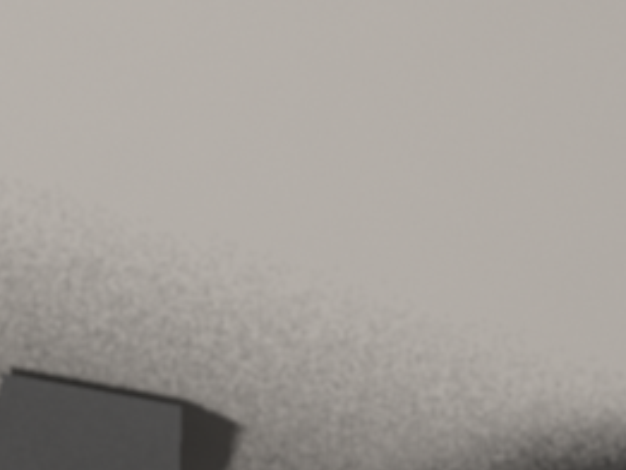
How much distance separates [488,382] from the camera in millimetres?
148

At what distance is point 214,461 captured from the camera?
0.500ft

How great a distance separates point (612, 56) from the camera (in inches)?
5.05

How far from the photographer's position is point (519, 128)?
0.132 m

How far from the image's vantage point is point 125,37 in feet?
0.408
